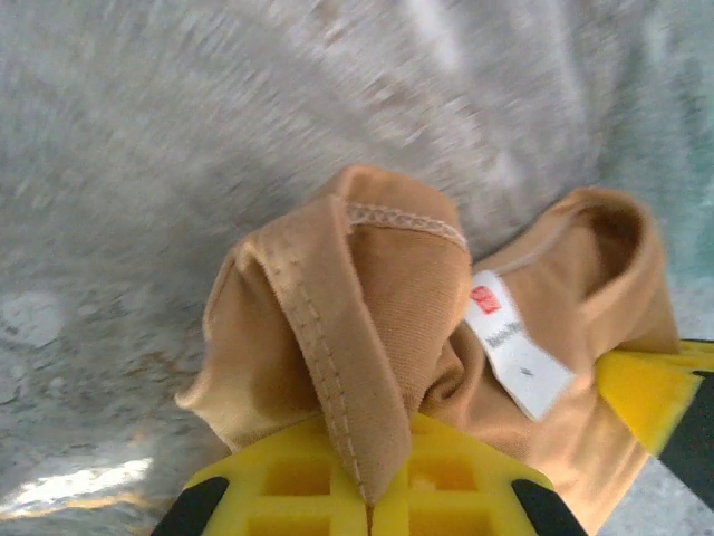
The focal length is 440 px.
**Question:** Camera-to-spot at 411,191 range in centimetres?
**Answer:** 9.1

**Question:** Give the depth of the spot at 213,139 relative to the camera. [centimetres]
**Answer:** 8.8

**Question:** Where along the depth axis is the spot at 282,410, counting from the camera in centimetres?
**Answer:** 8.4

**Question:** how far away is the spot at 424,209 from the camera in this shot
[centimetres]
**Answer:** 9.1

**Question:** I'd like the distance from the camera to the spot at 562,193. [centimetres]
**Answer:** 17.9

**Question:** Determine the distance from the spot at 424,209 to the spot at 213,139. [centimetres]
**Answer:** 4.5

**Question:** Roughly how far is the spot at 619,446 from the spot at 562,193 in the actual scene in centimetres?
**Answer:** 10.8

